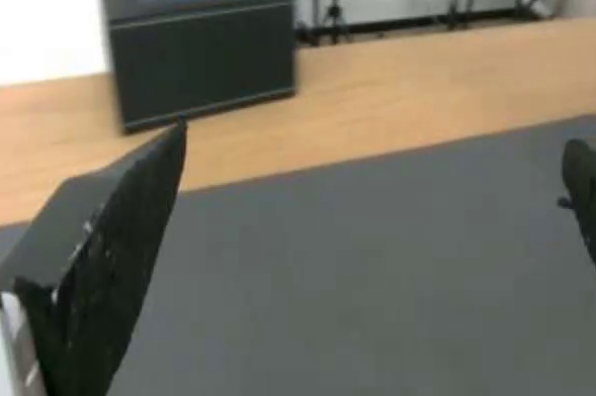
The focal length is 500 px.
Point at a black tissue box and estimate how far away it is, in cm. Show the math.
Location: (216, 53)
Edges: (112, 58), (294, 29)
Span in the image = sqrt((294 - 112)^2 + (58 - 29)^2) = 184 px
Real span ≈ 17.6 cm
Depth = focal length * real span / span in the image = 500 * 17.6 / 184 = 47.8 cm
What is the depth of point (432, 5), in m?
2.858
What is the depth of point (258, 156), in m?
0.456
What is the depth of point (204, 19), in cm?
47.0
